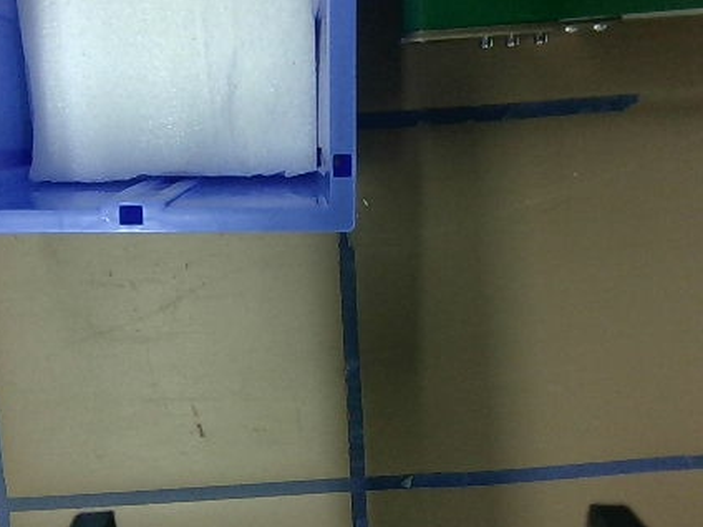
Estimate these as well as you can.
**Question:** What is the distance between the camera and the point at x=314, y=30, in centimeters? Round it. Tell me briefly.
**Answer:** The camera sees the point at x=314, y=30 at a depth of 43 cm.

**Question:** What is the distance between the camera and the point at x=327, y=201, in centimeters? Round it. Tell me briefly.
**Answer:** The camera sees the point at x=327, y=201 at a depth of 35 cm.

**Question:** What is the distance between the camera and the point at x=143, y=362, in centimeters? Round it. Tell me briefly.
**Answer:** The camera sees the point at x=143, y=362 at a depth of 49 cm.

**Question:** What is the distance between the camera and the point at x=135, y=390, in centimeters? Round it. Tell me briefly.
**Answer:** The camera sees the point at x=135, y=390 at a depth of 49 cm.

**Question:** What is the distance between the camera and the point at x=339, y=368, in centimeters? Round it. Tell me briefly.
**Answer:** The camera sees the point at x=339, y=368 at a depth of 50 cm.

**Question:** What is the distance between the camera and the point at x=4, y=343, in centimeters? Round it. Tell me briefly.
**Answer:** The camera sees the point at x=4, y=343 at a depth of 48 cm.

